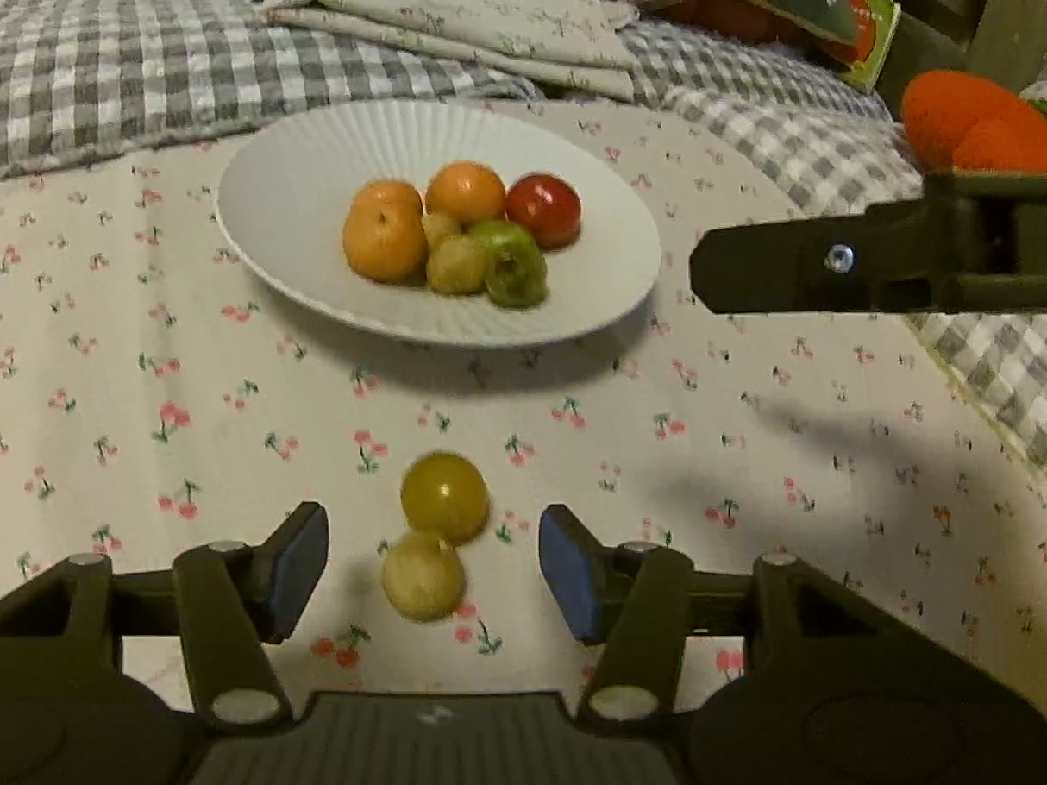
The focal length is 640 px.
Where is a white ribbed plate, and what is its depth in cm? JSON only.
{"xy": [286, 192], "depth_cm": 30.9}
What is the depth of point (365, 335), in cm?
28.0
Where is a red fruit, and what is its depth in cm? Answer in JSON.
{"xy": [545, 204], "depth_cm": 30.1}
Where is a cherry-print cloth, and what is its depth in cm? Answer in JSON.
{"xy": [3, 379], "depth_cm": 23.3}
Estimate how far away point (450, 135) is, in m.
0.368
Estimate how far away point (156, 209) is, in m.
0.325
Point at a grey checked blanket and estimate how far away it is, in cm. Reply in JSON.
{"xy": [61, 68], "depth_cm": 34.5}
